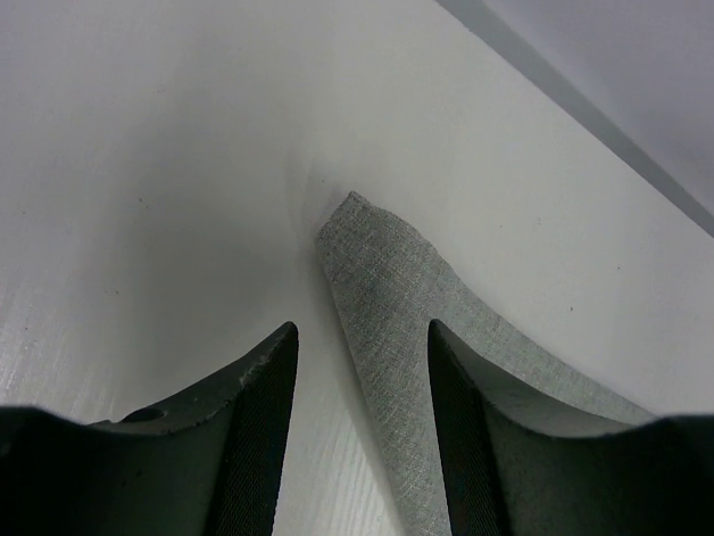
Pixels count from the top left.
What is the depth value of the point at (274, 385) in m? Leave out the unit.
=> 0.11
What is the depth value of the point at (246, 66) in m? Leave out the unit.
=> 0.16
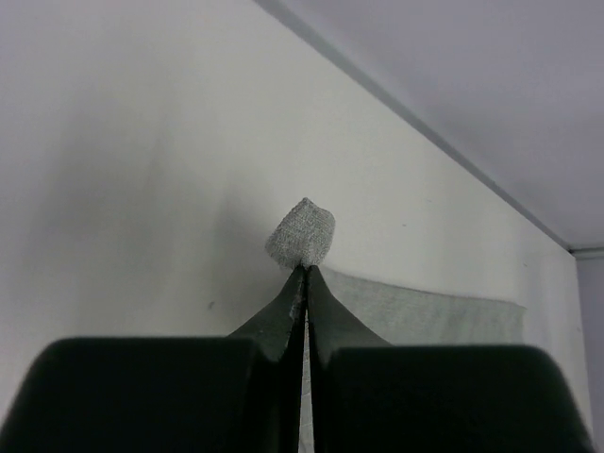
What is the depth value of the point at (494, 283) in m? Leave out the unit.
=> 0.45
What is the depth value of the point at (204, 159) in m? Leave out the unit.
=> 0.21
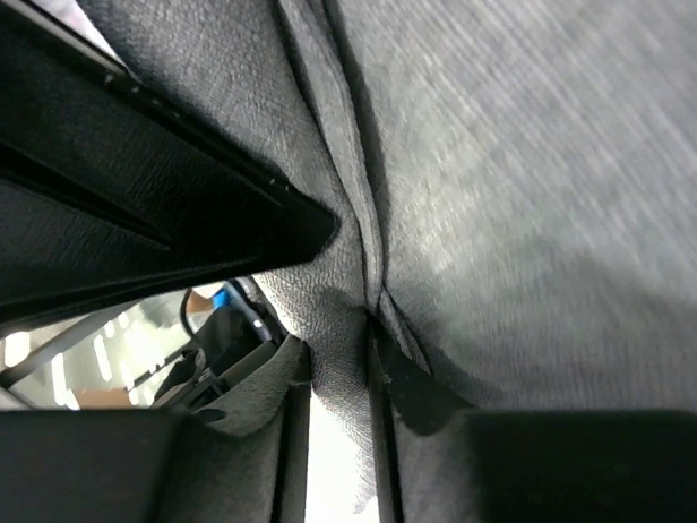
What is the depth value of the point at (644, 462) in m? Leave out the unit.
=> 0.03
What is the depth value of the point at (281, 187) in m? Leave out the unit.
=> 0.09
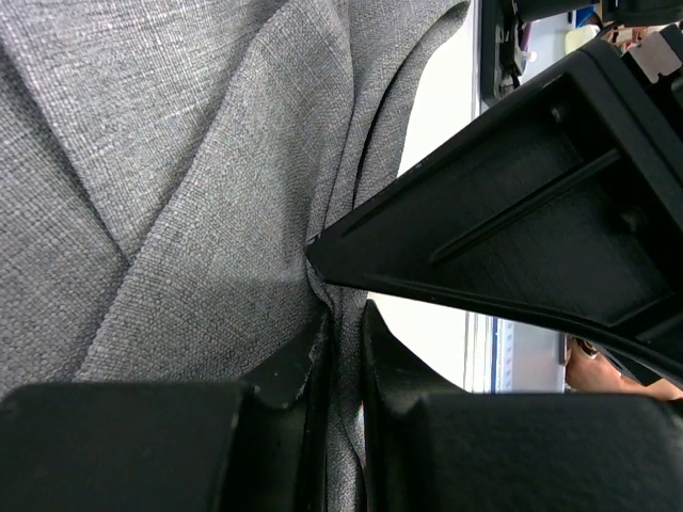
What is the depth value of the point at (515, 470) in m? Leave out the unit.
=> 0.03
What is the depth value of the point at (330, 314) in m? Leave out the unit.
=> 0.13
